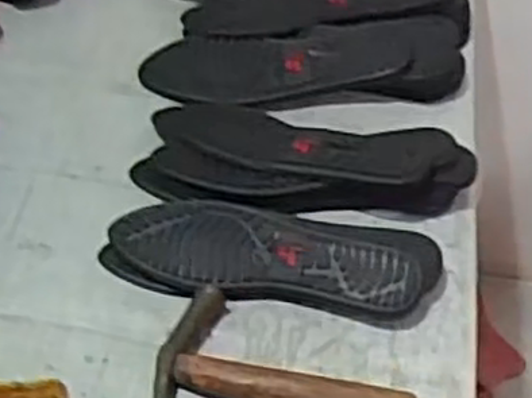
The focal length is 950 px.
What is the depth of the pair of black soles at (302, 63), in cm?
85.3
